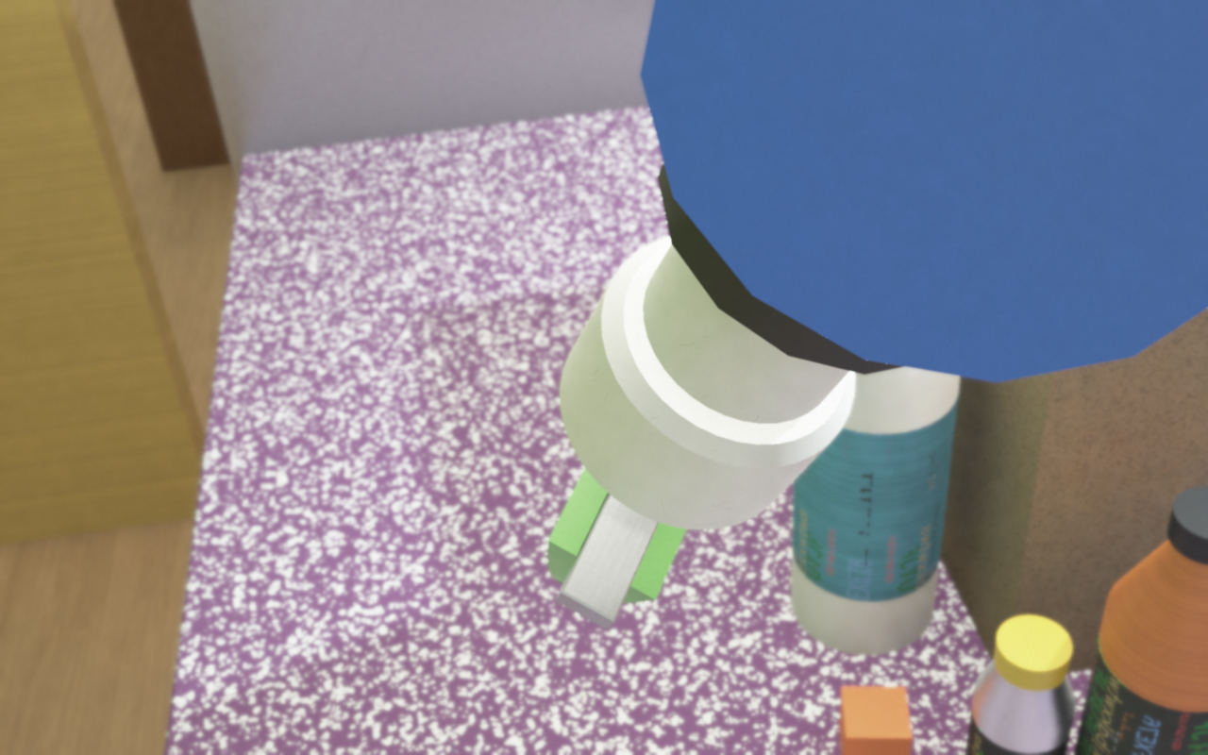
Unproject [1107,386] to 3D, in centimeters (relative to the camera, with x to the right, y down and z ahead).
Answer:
(21.4, 0.4, 60.6)

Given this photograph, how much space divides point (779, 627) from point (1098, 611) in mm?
162

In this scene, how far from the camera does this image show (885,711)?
2.203 ft

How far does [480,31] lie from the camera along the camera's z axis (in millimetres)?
1177

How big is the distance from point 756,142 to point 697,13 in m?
0.021

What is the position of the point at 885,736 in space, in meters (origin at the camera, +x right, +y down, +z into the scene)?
(0.130, 0.166, 0.660)

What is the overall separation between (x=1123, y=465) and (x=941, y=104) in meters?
0.482

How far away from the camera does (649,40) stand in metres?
0.208

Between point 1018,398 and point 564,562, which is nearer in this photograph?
point 564,562

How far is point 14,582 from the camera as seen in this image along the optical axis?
1.980 metres

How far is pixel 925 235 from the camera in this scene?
0.212 m

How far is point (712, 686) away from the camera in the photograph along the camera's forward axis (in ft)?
2.389

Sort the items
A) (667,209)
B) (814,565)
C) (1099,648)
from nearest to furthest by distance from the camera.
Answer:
(667,209), (1099,648), (814,565)

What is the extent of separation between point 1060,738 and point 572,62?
2.511 feet

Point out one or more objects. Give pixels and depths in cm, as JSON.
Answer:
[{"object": "cube", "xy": [874, 721], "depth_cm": 66.7}]

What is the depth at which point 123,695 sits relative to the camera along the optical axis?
180.6 centimetres

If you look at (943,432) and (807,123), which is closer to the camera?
(807,123)

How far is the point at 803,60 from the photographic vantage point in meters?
0.202
